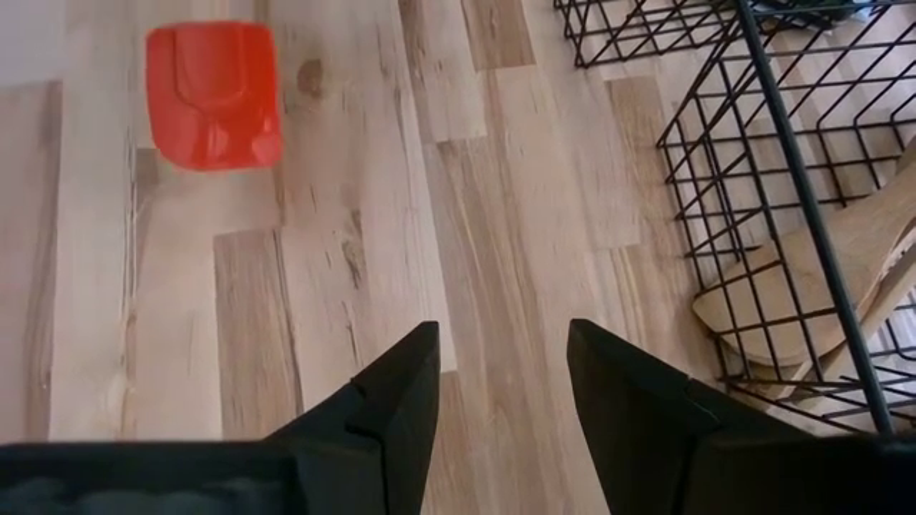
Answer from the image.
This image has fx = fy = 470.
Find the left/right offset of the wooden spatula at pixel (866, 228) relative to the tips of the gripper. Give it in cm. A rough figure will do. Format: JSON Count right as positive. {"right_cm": 21}
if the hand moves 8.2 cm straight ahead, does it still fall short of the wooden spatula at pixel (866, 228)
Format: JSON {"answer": true}
